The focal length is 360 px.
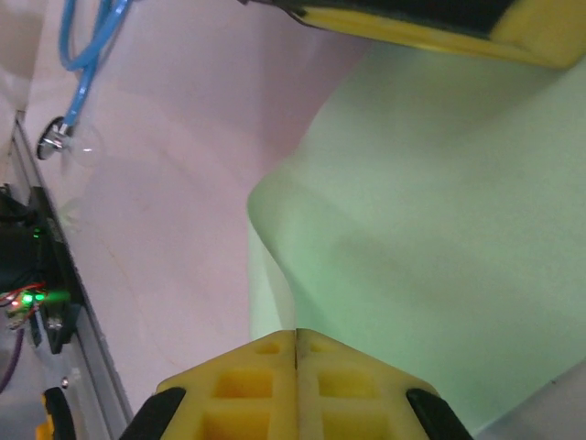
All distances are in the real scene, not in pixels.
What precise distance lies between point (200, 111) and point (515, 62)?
0.480 ft

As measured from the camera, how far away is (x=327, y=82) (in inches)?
5.17

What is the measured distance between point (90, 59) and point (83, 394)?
0.270 meters

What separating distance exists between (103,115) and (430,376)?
0.299 m

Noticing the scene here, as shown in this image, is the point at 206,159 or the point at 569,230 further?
the point at 206,159

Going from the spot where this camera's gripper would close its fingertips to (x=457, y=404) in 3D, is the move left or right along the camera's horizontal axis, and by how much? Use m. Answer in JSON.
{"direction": "right", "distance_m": 0.042}

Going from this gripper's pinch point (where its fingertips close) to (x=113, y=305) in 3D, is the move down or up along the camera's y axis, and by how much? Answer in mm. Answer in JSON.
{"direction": "down", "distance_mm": 27}

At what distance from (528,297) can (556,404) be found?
2.4 cm

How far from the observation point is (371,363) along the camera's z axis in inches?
2.86

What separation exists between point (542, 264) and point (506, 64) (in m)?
0.051

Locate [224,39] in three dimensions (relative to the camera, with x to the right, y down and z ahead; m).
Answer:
(-0.033, -0.090, 0.178)

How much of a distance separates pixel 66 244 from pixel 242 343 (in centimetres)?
26.8

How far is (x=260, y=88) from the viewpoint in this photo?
157mm

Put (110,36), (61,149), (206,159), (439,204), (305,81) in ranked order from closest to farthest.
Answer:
(439,204), (305,81), (206,159), (110,36), (61,149)

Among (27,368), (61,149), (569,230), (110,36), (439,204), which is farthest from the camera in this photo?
(27,368)

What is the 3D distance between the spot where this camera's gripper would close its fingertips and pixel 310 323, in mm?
37

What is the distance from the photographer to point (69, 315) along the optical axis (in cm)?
30.0

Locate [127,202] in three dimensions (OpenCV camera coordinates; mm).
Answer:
(-113, -12, 247)

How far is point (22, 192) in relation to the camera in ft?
1.579

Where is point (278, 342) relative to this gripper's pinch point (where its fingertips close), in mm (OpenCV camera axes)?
(-4, -5, -11)

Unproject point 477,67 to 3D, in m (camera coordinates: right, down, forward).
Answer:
(0.050, -0.041, 0.096)

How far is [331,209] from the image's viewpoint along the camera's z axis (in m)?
0.126

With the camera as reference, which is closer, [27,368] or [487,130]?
[487,130]

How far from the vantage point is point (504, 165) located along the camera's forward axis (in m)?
0.090

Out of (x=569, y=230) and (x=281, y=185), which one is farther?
(x=281, y=185)

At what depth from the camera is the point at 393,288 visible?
10.8 centimetres

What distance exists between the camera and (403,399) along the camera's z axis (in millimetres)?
61
